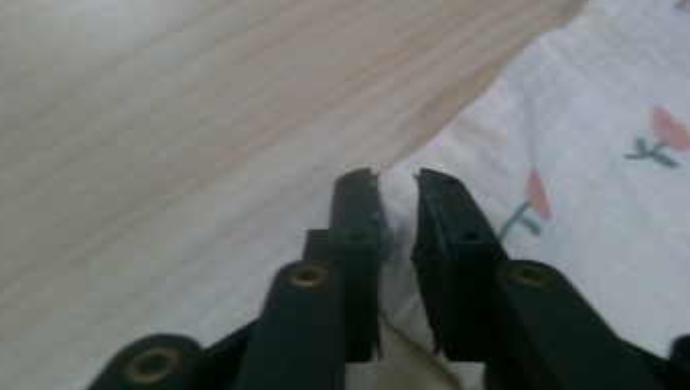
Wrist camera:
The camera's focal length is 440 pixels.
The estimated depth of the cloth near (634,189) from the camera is 13.7 centimeters.
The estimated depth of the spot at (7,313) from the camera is 8.8 centimeters.
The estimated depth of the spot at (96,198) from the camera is 10.2 centimeters.
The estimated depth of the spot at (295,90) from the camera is 12.8 centimeters.
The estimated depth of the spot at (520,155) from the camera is 11.5 centimeters.
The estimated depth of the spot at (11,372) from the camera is 8.4 centimeters.
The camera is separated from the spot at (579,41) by 16.4 centimeters.
